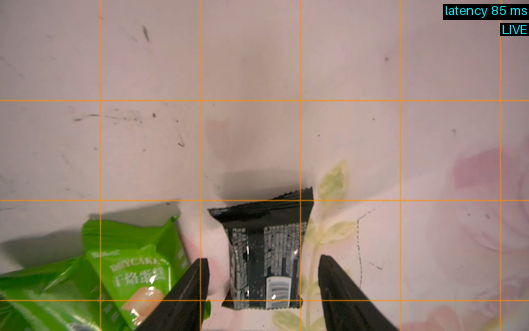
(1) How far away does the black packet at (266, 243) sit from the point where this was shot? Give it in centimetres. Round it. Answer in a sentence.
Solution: The camera's distance to the black packet at (266, 243) comes out to 10 centimeters.
